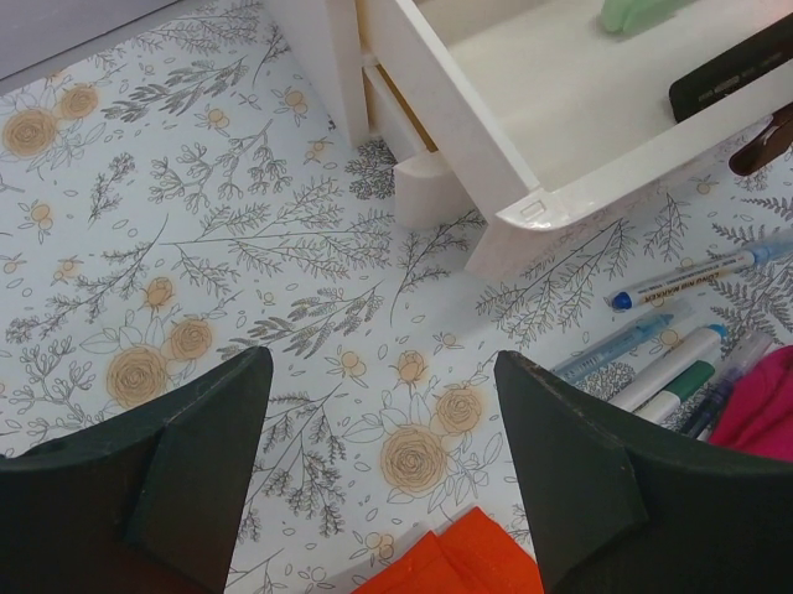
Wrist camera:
Q: Compared with the magenta cloth at x=756, y=423, is the green highlighter at x=628, y=21 further right or left in the photo?
(A) left
(B) right
A: (A) left
Q: In image coordinates, must the green highlighter at x=628, y=21 move up or down to reach the magenta cloth at x=756, y=423?
(A) up
(B) down
A: (B) down
